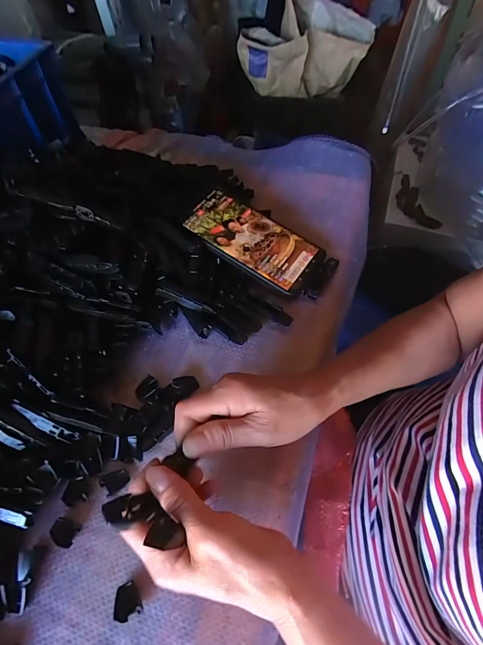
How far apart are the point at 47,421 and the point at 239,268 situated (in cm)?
24.4

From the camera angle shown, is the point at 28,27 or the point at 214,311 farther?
the point at 28,27

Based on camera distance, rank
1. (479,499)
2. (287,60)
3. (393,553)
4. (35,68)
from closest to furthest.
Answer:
(479,499) → (393,553) → (35,68) → (287,60)

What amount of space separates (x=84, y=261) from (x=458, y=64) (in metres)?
0.88

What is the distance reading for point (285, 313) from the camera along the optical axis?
1.211 ft

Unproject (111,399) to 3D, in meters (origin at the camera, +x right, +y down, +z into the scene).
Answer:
(-0.125, 0.078, 0.321)

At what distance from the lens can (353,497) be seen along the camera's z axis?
35.0cm

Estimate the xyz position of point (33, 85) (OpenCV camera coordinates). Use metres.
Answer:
(-0.269, -0.297, 0.480)

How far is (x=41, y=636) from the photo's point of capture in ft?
0.73

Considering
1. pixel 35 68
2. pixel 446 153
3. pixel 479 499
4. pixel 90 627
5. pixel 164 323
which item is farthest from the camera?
pixel 446 153

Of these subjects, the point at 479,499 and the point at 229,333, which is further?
the point at 229,333

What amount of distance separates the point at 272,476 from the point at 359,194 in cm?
38.6

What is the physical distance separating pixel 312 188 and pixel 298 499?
0.40 meters

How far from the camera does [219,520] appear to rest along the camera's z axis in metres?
0.19

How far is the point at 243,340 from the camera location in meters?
0.36

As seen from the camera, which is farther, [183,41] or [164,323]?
[183,41]

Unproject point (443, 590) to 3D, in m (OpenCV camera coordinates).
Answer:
(0.124, 0.167, 0.195)

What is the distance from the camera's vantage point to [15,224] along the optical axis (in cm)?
30.2

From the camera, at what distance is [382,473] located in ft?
1.04

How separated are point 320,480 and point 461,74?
32.93 inches

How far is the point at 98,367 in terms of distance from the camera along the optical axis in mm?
323

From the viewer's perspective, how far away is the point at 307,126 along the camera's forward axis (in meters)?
1.17
